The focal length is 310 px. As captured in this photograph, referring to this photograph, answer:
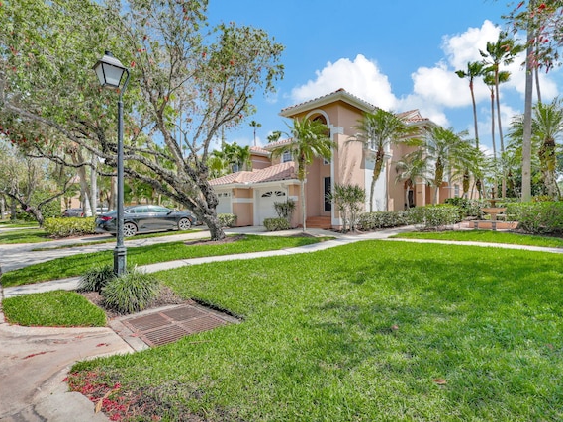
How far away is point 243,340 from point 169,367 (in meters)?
0.83

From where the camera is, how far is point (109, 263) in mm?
8350

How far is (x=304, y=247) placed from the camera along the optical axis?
10683 millimetres

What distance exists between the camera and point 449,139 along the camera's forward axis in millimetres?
17950

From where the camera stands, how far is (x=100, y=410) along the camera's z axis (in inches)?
96.7

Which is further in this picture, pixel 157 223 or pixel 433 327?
pixel 157 223

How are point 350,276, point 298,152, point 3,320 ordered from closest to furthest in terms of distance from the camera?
point 3,320 → point 350,276 → point 298,152

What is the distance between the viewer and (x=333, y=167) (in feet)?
54.5

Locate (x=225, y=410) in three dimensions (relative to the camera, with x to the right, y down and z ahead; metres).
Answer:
(-0.42, 1.51, 2.34)

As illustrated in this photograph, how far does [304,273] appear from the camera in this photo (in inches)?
261

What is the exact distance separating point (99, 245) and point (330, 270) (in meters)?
10.4

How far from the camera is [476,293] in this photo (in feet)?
15.8

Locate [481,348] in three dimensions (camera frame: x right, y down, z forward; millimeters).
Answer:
(2027, 1394, 3101)

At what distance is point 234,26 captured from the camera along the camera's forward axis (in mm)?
10114

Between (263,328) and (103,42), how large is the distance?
8.51 m

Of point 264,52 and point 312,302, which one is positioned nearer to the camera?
point 312,302

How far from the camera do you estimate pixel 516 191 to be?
34.4 meters

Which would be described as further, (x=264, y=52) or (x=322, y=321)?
(x=264, y=52)

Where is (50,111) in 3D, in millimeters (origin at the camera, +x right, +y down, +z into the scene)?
(-5244, -2276, 7138)

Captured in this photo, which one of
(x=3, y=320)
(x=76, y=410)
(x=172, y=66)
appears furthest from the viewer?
(x=172, y=66)

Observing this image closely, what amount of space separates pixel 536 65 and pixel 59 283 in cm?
1175

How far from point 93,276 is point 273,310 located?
4.00 meters

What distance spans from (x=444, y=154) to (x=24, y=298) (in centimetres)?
1971
